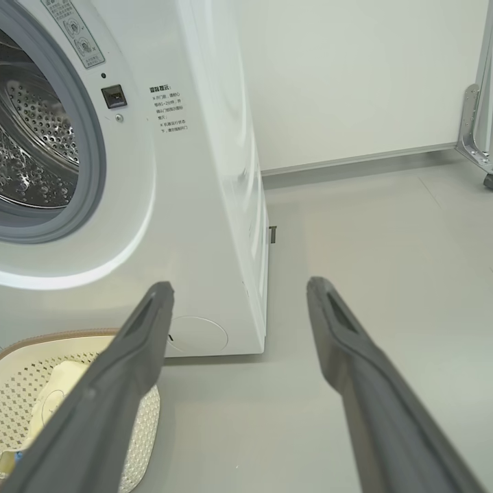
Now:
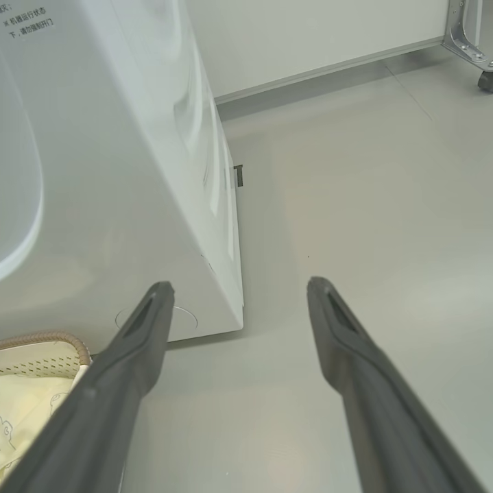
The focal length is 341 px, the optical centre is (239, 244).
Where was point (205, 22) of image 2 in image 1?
[261, 114]
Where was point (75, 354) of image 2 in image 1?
hidden
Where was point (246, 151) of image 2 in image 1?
[284, 216]
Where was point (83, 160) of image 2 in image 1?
[180, 204]
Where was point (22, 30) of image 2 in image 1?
[169, 129]
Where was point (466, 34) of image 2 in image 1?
[476, 142]
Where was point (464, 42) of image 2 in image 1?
[474, 149]
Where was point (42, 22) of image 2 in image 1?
[181, 127]
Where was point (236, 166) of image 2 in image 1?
[271, 226]
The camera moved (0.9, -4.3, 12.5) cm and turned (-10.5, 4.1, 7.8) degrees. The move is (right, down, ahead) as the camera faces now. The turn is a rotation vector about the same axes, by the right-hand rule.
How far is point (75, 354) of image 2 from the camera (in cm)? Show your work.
In image 1: hidden, so can't triangulate
Depth by eye ≈ 41.8 cm
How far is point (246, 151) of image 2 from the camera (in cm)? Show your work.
In image 1: (284, 216)
Lens distortion: small
Corrected for the turn = (284, 216) rotated by (10.5, -4.1, -7.8) degrees = (252, 148)
Disparity in x = 252 − 246 = 6 px, too small to triangulate
Depth by eye ≈ 79.6 cm
